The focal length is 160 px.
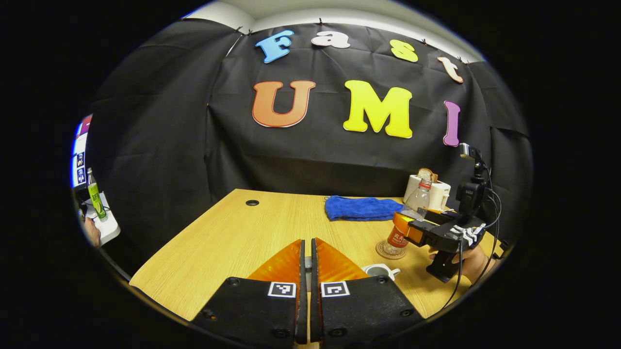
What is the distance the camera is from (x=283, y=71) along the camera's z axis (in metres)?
0.604

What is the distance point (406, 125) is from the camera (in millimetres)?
575

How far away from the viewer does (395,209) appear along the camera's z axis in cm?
49.2

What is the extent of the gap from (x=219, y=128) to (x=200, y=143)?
0.127m

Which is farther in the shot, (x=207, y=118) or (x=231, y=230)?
(x=207, y=118)

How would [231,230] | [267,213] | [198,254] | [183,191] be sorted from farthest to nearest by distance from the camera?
[183,191] > [267,213] > [231,230] > [198,254]

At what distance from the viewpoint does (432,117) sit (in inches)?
21.02

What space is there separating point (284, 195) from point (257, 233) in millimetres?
303

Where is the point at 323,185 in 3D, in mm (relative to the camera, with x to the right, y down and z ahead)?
(63, 47, 677)

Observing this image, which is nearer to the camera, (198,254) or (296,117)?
(198,254)

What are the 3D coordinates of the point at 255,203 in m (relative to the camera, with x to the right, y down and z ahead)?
(-0.202, 0.115, 0.539)

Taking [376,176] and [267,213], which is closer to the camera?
[267,213]

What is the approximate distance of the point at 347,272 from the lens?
0.273 feet

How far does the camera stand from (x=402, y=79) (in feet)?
1.726

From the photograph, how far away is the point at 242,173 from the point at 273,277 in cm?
69.1

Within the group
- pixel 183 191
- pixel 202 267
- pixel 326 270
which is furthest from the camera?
pixel 183 191

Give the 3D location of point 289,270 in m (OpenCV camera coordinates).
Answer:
(-0.014, 0.075, 0.088)

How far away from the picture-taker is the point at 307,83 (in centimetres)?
61.6

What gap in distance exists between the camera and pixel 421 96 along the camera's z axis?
0.525 metres

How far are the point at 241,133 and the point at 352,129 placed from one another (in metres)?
0.505

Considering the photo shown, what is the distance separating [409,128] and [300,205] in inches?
24.80

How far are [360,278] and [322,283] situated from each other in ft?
0.075

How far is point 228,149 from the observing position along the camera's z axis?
660 mm
